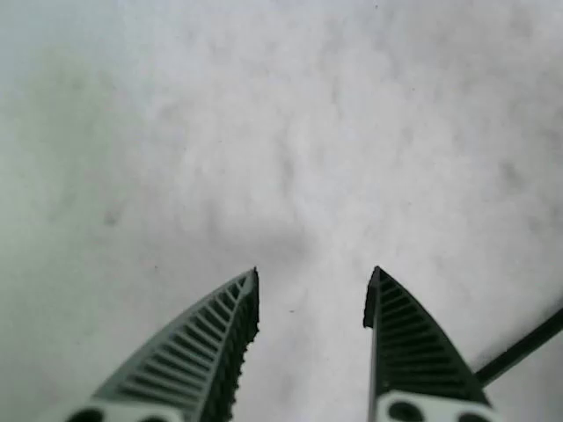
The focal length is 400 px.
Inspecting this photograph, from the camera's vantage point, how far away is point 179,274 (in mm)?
171

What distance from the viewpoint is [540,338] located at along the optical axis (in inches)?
5.92

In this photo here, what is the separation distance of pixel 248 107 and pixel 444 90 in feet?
0.264

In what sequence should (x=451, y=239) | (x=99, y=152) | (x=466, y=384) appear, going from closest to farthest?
(x=466, y=384) < (x=451, y=239) < (x=99, y=152)

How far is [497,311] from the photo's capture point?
6.03 inches

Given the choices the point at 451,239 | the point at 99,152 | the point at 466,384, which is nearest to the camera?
the point at 466,384

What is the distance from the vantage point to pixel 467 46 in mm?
159

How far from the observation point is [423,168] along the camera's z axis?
160mm

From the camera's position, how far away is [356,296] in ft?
0.527

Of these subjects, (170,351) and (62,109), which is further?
(62,109)

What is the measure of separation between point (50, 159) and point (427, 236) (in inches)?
6.65

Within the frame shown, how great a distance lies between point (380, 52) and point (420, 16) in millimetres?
21

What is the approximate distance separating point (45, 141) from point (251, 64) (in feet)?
0.331

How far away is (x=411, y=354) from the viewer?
90 mm

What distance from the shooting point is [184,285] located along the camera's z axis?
171 mm

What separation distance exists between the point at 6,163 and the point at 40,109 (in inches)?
1.18

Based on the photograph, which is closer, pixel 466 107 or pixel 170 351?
pixel 170 351

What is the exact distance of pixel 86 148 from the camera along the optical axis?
0.180 metres

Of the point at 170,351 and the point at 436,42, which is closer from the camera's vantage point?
the point at 170,351

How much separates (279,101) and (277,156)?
0.93 inches

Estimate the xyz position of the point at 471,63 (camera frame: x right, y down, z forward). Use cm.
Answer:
(7.6, -5.9, 15.9)

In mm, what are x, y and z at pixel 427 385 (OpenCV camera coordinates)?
(30, 36, 82)

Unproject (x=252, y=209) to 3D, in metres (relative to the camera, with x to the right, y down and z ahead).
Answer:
(-0.012, -0.001, 0.168)
